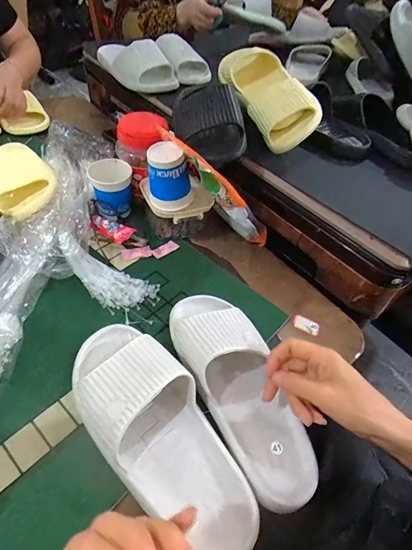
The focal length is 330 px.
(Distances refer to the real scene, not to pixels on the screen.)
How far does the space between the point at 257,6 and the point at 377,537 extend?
112.0cm

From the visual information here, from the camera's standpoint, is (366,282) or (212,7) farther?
(212,7)

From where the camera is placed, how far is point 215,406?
0.360m

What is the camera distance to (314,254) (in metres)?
0.546

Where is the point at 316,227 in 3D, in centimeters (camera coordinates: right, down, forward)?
(17.3, -7.4, 51.6)

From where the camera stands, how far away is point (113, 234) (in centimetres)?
51.4

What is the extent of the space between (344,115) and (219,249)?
1.206ft

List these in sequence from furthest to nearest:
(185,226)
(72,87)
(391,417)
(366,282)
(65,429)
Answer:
(72,87)
(185,226)
(366,282)
(65,429)
(391,417)

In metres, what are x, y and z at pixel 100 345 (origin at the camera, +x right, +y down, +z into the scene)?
(-0.126, 0.084, 0.394)

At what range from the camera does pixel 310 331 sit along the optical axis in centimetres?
47.9

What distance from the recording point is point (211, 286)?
51.0cm

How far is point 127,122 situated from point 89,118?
25.64 inches

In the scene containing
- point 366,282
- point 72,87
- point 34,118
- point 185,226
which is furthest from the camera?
point 72,87

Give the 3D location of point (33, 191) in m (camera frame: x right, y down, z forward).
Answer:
(-0.275, -0.134, 0.529)

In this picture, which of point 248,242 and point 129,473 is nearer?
point 129,473

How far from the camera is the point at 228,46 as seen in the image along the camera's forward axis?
1.004 m

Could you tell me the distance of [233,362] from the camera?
41.0cm

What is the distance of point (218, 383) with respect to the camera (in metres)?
0.397

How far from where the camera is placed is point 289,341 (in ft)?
1.159

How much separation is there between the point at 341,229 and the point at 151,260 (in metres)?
0.293

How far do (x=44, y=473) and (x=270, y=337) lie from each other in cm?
31.1

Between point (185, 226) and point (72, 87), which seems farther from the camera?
point (72, 87)

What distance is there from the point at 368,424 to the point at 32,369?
367 millimetres
